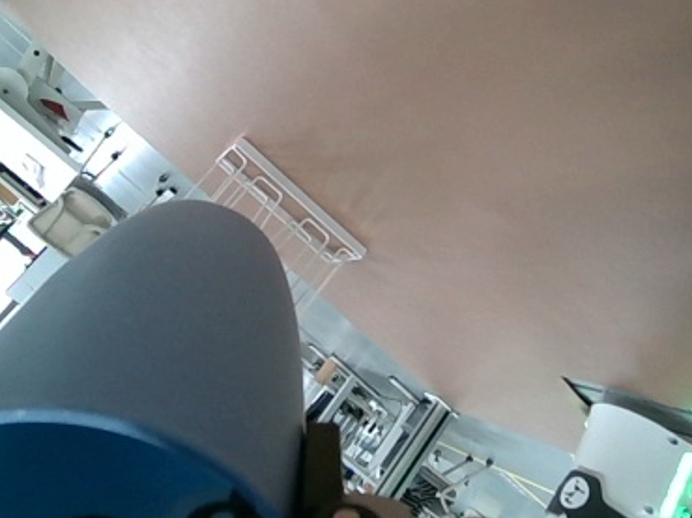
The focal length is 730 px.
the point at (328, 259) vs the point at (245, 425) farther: The point at (328, 259).
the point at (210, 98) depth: 35.5in.
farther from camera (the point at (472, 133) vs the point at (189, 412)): The point at (472, 133).
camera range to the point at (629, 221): 21.1in.
